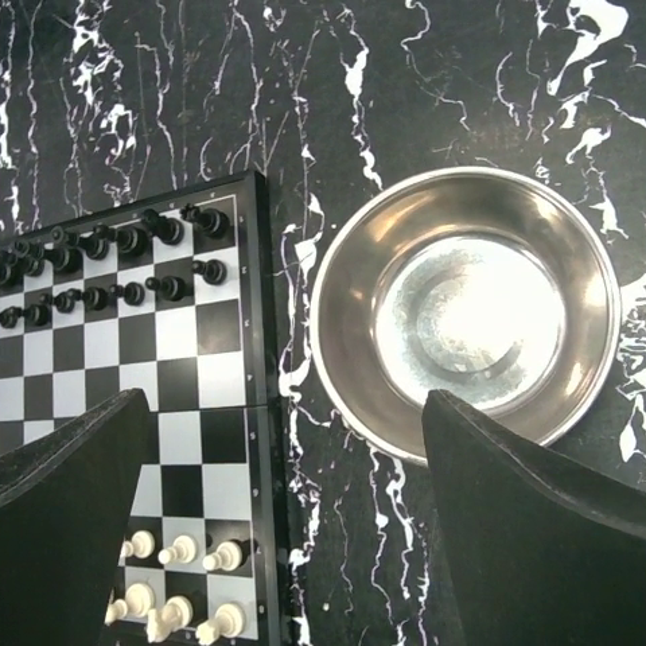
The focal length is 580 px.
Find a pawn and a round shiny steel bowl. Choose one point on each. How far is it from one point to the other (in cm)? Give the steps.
Pawn: at (211, 269), depth ~ 34.8 cm
Round shiny steel bowl: at (466, 306), depth ~ 29.9 cm
Difference in the image plane ~ 13.9 cm
Depth difference = 34.8 - 29.9 = 4.9 cm
Total distance = sqrt(difference in the image plane**2 + depth difference**2) = sqrt(13.9**2 + 4.9**2) = 14.7 cm
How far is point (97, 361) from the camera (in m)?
0.39
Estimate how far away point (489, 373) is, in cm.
28.9
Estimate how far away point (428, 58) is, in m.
0.32
